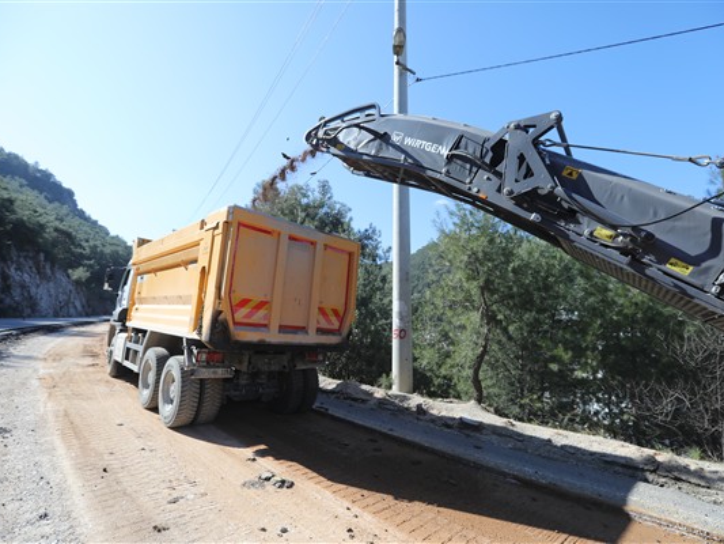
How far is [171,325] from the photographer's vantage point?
6571mm

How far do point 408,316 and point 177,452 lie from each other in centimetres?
568

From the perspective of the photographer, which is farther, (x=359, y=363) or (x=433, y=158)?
(x=359, y=363)

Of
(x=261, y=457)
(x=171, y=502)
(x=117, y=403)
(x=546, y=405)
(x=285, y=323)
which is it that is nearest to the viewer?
(x=171, y=502)

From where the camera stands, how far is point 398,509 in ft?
12.2

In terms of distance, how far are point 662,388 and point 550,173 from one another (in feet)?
29.4

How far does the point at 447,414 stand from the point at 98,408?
569 cm

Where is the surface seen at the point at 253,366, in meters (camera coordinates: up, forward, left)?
(-1.31, 5.89, 1.50)

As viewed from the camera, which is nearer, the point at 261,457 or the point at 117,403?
the point at 261,457

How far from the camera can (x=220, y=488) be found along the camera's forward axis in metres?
3.96

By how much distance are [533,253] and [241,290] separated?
9.18m

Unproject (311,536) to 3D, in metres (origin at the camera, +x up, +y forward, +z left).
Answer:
(-1.98, 3.17, 0.37)

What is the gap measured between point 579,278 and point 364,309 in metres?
7.91

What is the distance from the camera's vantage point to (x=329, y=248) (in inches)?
258

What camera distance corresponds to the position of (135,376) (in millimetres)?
10147

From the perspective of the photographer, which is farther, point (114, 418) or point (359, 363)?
point (359, 363)

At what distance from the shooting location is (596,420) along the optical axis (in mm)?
11076

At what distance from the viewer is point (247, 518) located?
3409mm

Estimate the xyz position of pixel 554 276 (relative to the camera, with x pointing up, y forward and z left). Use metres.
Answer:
(-0.13, 11.81, -5.51)

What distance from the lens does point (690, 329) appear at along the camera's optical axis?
9.95m

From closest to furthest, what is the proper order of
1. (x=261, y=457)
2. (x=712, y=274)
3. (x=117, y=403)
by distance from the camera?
(x=712, y=274), (x=261, y=457), (x=117, y=403)

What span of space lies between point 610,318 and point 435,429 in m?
7.58

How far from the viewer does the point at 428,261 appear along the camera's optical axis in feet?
46.7
